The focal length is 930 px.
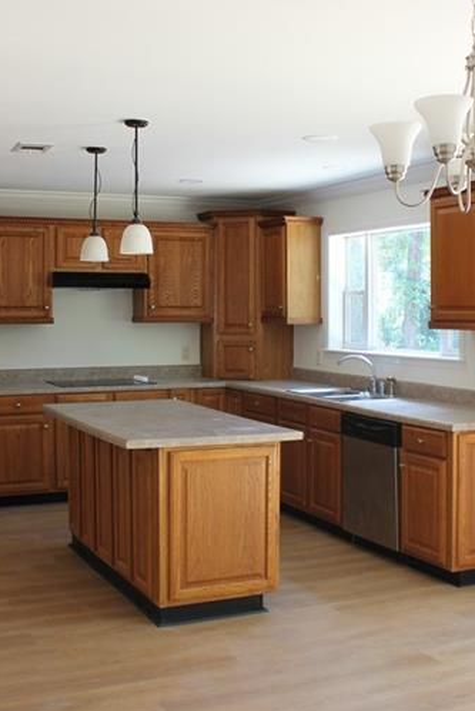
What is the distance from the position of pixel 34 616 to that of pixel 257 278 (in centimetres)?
384

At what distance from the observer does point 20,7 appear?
9.51ft

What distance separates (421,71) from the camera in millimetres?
3768

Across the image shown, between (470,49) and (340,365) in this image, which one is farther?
(340,365)

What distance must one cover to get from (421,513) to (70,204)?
405 cm

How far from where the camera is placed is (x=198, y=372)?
8152 millimetres

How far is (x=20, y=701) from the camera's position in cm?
350

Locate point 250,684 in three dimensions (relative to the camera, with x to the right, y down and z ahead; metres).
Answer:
(0.05, 1.29, 3.66)

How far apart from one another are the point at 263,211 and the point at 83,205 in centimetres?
150

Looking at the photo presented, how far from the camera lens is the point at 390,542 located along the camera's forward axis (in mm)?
5401

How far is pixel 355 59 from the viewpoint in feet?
11.7

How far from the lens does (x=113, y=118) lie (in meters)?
4.64

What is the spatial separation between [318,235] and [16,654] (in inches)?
173

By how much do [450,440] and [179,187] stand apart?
3.35m

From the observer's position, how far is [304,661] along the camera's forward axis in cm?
390

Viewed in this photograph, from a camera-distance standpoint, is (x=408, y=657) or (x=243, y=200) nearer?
(x=408, y=657)

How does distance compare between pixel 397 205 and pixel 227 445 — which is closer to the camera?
pixel 227 445

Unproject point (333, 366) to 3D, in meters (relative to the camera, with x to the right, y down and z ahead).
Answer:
(0.75, 0.09, 7.25)

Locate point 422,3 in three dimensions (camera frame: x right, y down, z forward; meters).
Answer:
(0.58, -1.10, 2.88)

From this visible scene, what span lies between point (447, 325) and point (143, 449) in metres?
2.01

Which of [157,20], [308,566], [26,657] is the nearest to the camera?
[157,20]

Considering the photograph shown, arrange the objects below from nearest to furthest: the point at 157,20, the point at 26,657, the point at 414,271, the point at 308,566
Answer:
the point at 157,20 → the point at 26,657 → the point at 308,566 → the point at 414,271

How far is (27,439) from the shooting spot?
688 cm
